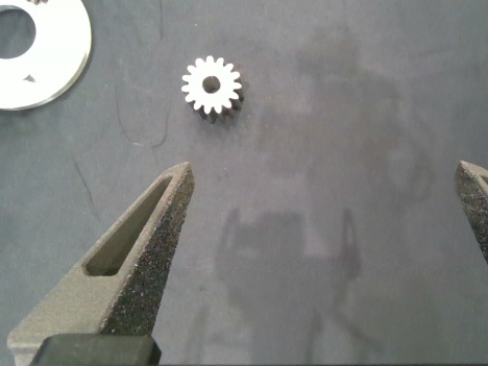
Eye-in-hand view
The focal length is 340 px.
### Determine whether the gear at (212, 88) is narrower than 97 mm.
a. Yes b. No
a. Yes

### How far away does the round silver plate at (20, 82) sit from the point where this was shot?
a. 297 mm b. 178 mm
a. 297 mm

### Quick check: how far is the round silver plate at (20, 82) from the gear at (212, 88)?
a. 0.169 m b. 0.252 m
a. 0.169 m

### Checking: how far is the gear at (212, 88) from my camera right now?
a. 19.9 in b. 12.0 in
b. 12.0 in

